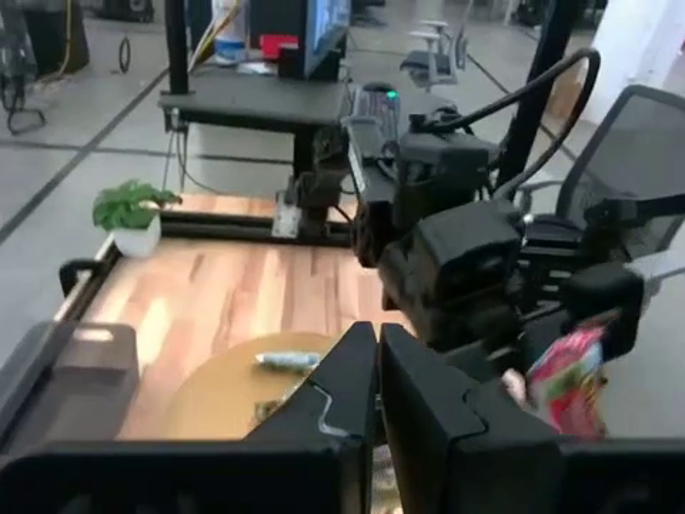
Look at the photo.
**How far from the camera would you say the point at (631, 34) is? Roughly is fine.**
3252 mm

**Tell me how far into the scene the point at (261, 387) sits, measured from the camera. Roughly is fine.**
607 mm

**camera to the point at (129, 437) distance pls
Roughly is fine.**
541 mm

**Depth check: is the point at (293, 92) in front of the point at (116, 140) from the camera's point of view? Reply YES or NO.**
YES

